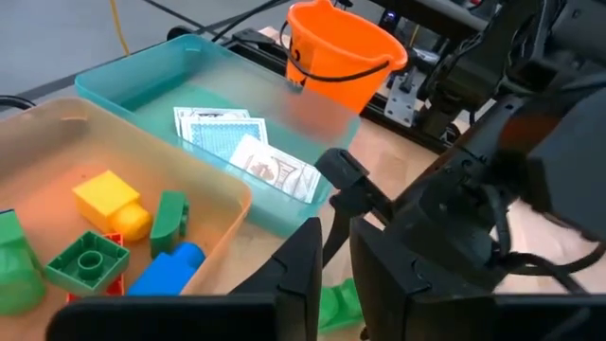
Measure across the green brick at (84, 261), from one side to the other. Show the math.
Actual size ≈ 3.6 cm
Opposite edges: (69, 246), (108, 284)
Size in pixels = √((108 − 69)² + (284 − 246)²) = 54 px
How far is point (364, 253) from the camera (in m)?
0.09
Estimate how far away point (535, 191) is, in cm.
12.9
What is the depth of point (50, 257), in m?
0.23
